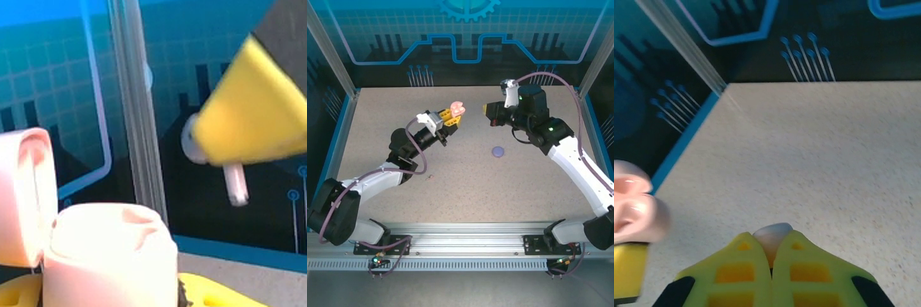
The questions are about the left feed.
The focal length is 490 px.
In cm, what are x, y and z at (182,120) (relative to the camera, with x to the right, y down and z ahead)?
(4.8, -5.7, 83.7)

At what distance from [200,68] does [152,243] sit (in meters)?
0.73

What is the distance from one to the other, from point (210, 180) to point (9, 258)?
77.7cm

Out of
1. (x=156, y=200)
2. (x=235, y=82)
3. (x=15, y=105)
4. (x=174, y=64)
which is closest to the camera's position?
(x=235, y=82)

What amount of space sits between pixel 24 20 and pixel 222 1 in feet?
0.97

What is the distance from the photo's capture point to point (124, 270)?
0.07 meters

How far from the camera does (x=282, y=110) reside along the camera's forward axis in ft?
0.50

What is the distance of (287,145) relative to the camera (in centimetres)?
15.8

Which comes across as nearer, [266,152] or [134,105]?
[266,152]

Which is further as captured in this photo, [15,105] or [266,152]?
[15,105]

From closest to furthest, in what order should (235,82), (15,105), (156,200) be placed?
(235,82) < (15,105) < (156,200)

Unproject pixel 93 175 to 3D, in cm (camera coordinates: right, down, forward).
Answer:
(-9.8, 3.5, 79.6)

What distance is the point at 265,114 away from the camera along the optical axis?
6.11 inches

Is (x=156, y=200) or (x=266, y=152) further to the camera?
(x=156, y=200)

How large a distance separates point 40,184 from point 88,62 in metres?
0.71

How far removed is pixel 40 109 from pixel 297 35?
581 millimetres

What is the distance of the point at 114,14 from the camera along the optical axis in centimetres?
80.5

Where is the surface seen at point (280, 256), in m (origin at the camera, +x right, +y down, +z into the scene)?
(0.194, 0.158, 0.791)

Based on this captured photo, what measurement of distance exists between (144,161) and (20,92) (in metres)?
0.29

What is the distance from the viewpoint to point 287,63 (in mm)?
152

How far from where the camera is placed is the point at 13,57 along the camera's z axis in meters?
0.65

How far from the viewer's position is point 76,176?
2.498ft

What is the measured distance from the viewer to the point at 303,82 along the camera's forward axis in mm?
150
